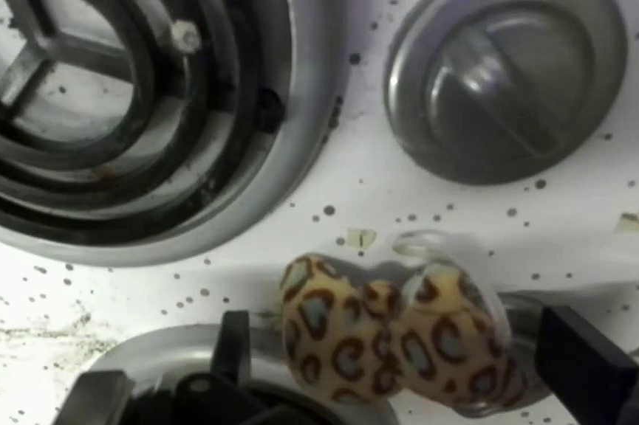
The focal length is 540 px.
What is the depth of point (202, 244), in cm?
15.6
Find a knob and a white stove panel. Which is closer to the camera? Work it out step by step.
Knob: pixel (504, 89), depth ≈ 12.1 cm
White stove panel: pixel (142, 296), depth ≈ 18.3 cm
Depths: 12.1 < 18.3
Answer: knob
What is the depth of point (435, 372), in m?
0.150
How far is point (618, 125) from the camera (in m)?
0.130
